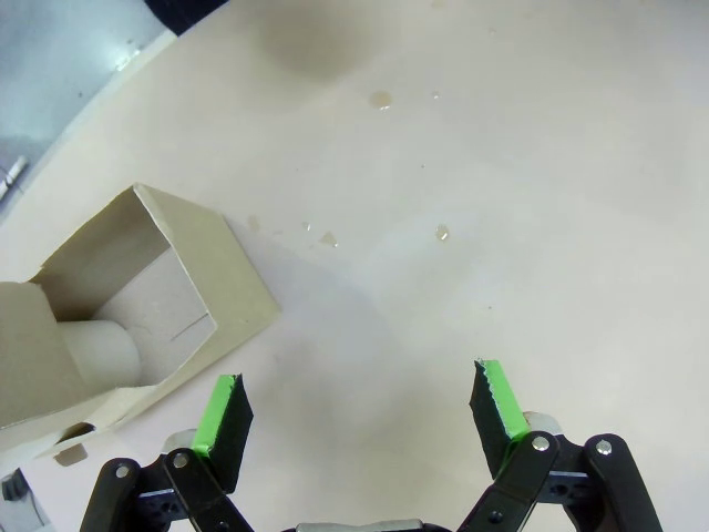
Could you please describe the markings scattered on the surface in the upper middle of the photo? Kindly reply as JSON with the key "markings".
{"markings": "small wet-looking spots"}
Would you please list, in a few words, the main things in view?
Open cardboard box, white cylinder, pale surface, gripper fingers
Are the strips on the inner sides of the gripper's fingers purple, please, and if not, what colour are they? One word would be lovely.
Green
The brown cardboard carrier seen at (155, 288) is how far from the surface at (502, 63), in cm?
About 29.2 centimetres
